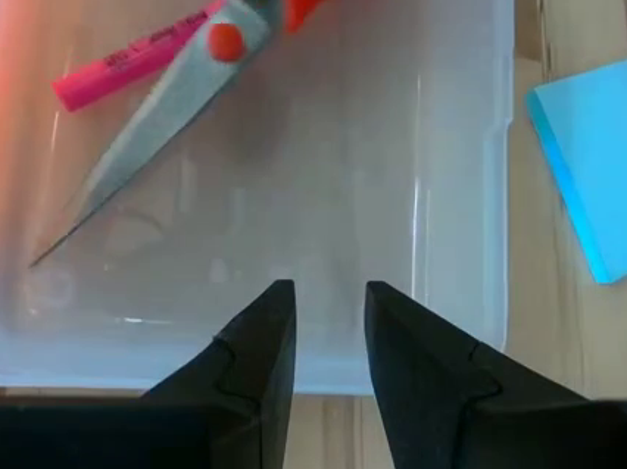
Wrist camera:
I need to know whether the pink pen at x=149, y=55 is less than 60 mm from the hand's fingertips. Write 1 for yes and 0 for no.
0

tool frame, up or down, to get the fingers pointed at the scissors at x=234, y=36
up

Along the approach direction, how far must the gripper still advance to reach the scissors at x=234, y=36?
1.9 in

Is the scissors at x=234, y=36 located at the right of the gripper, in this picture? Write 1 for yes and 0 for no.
0

